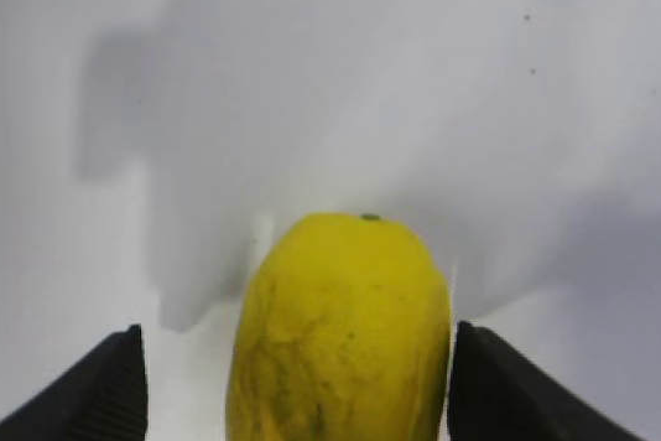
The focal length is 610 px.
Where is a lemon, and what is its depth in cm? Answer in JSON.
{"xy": [337, 383], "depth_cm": 10.0}
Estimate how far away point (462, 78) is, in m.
0.14
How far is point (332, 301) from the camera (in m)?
0.10
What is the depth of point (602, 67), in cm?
14.1
